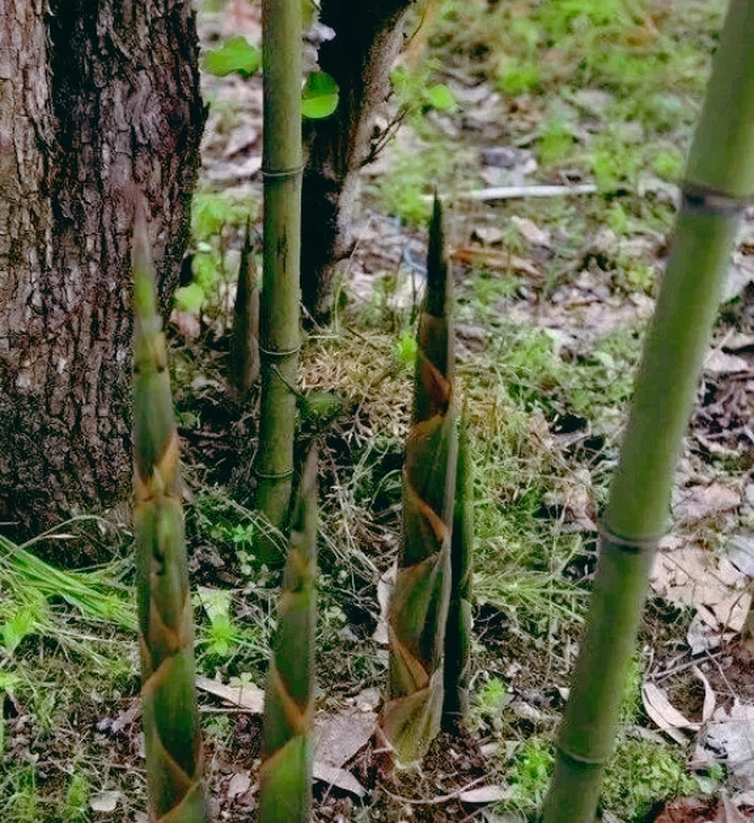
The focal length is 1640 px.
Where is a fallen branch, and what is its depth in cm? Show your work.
Pixel: (520, 192)
Endpoints: (422, 198), (596, 189)
Size in pixels = sqrt((596 - 422)^2 + (198 - 189)^2) = 174 px
Actual size: about 22.5 cm
Depth = focal length * actual size / size in pixels = 1640 * 22.5 / 174 = 212.1 cm
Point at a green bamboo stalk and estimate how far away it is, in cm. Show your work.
Pixel: (424, 529)
Endpoints: (405, 764), (436, 199)
Size in pixels = sqrt((436 - 405)^2 + (764 - 199)^2) = 566 px
Actual size: about 41.3 cm
Depth = focal length * actual size / size in pixels = 1640 * 41.3 / 566 = 119.7 cm
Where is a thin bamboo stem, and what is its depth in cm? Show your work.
Pixel: (246, 321)
Endpoints: (244, 394), (249, 221)
Size in pixels = sqrt((249 - 244)^2 + (394 - 221)^2) = 173 px
Actual size: about 16.5 cm
Depth = focal length * actual size / size in pixels = 1640 * 16.5 / 173 = 156.4 cm
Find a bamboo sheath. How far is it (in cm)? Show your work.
Pixel: (164, 572)
Endpoints: (138, 211), (179, 818)
Size in pixels = sqrt((179 - 138)^2 + (818 - 211)^2) = 608 px
Actual size: about 39.4 cm
Depth = focal length * actual size / size in pixels = 1640 * 39.4 / 608 = 106.3 cm
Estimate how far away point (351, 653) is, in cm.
141.0
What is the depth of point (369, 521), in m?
1.524
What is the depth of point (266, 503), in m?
1.472
